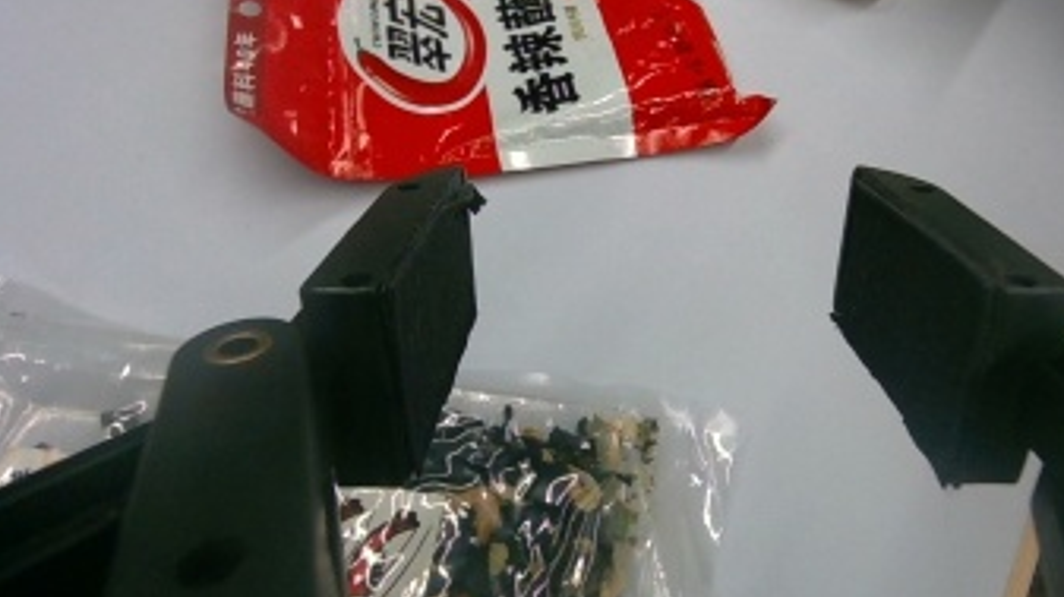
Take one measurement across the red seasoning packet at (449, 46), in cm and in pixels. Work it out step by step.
Actual span ≈ 20.5 cm
Opposite edges: (231, 18), (732, 84)
Apparent span = √((732 − 231)² + (84 − 18)²) = 505 px
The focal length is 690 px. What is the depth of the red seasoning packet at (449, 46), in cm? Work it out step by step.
Distance = focal length × actual span / apparent span = 690 × 20.5 / 505 = 28.0 cm
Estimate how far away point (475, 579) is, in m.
0.181
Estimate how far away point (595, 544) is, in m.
0.196
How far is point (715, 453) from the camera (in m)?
0.232
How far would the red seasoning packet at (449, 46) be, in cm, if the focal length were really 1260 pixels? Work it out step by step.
Distance = focal length × actual span / apparent span = 1260 × 20.5 / 505 = 51.1 cm
